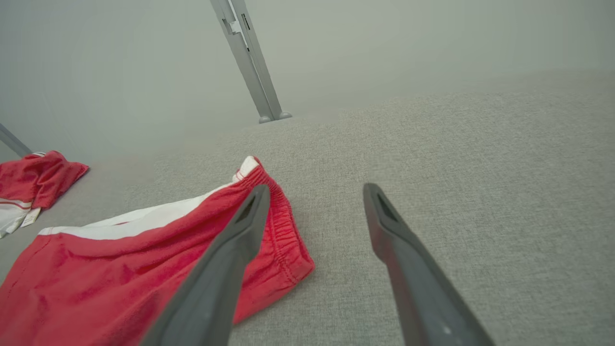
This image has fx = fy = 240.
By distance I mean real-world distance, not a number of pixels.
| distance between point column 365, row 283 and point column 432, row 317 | 0.12 meters. |
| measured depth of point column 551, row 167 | 0.20 meters. |
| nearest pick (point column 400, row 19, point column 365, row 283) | Point column 365, row 283. |
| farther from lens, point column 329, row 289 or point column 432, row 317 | Point column 329, row 289. |
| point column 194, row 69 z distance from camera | 0.64 meters. |
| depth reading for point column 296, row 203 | 0.23 meters. |
